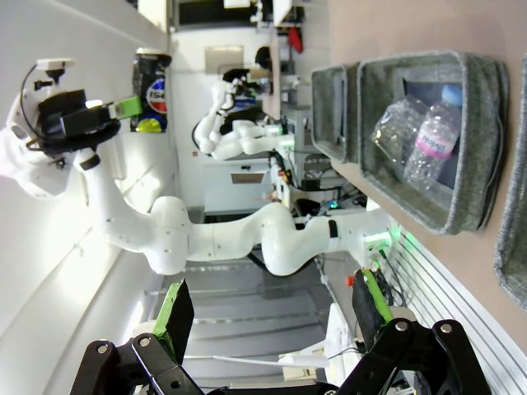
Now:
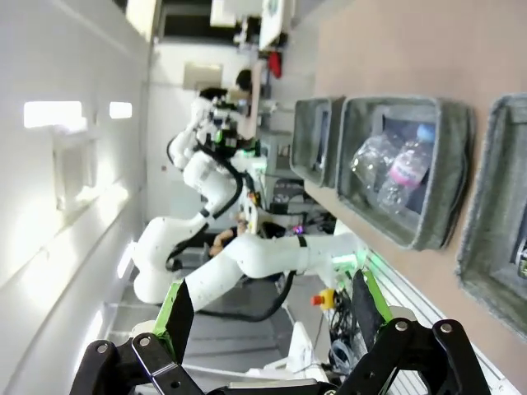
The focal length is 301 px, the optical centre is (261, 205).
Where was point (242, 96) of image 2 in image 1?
[263, 74]
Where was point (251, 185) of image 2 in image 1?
[281, 163]
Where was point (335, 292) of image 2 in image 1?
[371, 271]
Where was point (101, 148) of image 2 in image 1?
[128, 141]
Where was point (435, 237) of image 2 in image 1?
[471, 217]
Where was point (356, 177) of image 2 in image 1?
[380, 150]
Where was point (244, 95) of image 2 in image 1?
[266, 73]
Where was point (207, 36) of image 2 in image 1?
[224, 19]
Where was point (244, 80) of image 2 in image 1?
[262, 57]
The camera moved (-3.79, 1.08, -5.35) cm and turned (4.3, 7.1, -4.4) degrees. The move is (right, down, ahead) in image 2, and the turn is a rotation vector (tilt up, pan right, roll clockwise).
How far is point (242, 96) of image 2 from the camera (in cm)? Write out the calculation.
Match in image 1: (263, 74)
Lens distortion: too large to triangulate
Depth by eye ~ 238.5 cm
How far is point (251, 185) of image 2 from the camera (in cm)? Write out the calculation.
Match in image 1: (281, 163)
Lens distortion: small
With the camera's turn undone = (281, 163) rotated by (-4.3, -7.1, 4.4) degrees = (246, 186)
Parallax in x = 246 - 251 = -5 px, too small to triangulate
Depth by eye ~ 258.1 cm
